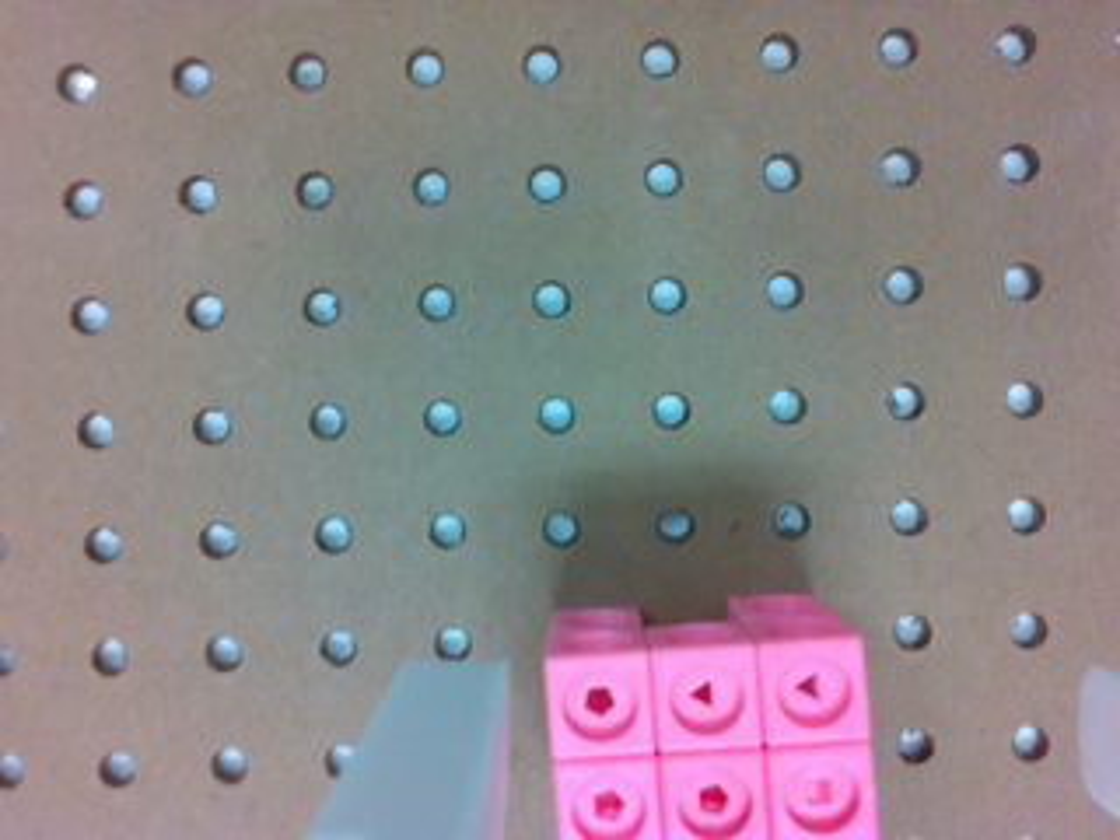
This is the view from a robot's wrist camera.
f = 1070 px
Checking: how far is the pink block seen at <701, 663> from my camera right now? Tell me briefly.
About 0.197 m from the camera.

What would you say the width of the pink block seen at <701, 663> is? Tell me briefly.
Close to 0.019 m.

